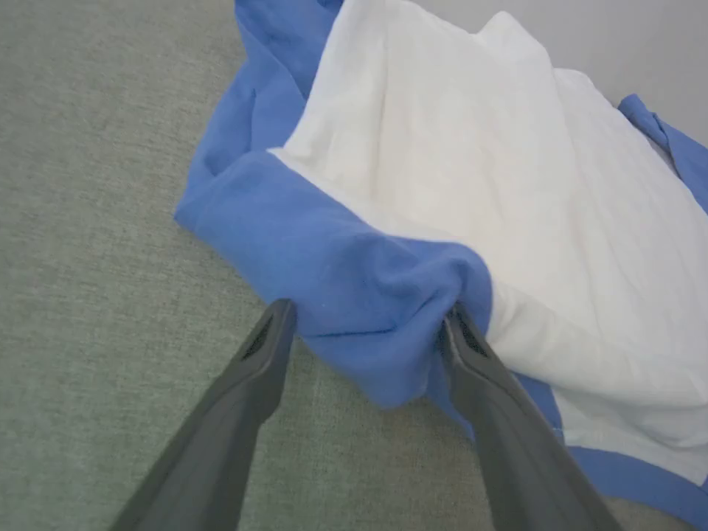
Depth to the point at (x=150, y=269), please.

around 5.5 inches

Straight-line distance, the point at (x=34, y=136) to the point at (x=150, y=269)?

around 3.3 inches

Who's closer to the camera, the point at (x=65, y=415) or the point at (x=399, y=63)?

the point at (x=65, y=415)

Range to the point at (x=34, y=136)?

around 6.1 inches

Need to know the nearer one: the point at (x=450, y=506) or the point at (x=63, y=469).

the point at (x=63, y=469)

